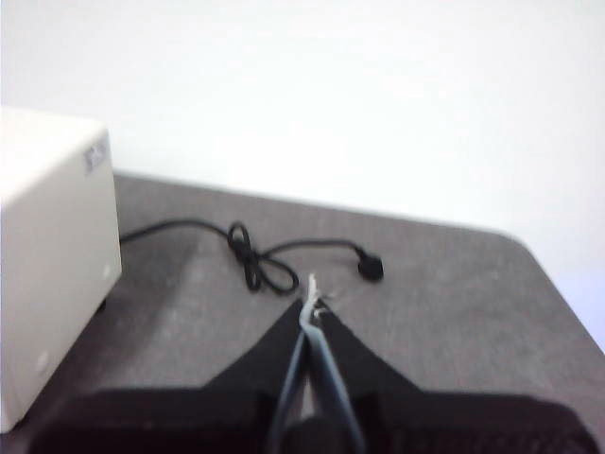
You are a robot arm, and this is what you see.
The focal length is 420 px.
### Depth of point (6, 150) from the viewer, in inches? Reply in plain English.
Maybe 12.7 inches.

### How far apart, point to point, are point (253, 355) and point (366, 430), in inches? Reply in plain English.
Around 1.3 inches, point to point.

### Can you tell how much farther the camera is from point (221, 130) than from point (278, 394), in inches? Reply in plain English.
I'd say 25.4 inches.

### Which is farther from the spot the photo was taken from, point (366, 430) or point (253, 355)? Reply in plain English.
The more distant is point (253, 355).

### What's the z-distance of point (227, 131) from the camera, in inches? Reply in plain English.
Close to 28.4 inches.

### Quick one: depth of point (121, 215), in inches? Reply in plain English.
It's roughly 25.4 inches from the lens.

